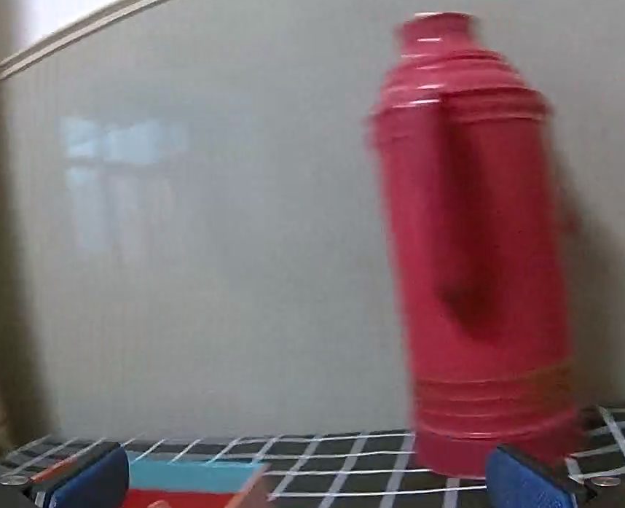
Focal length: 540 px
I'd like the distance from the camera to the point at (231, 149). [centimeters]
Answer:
roughly 58.6 cm
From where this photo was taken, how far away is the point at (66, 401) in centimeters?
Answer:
roughly 67.1 cm
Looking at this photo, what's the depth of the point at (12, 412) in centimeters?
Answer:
roughly 70.7 cm
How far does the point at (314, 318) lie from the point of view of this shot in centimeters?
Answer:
roughly 56.0 cm
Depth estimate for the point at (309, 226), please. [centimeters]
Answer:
roughly 56.0 cm
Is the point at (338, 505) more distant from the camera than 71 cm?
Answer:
no
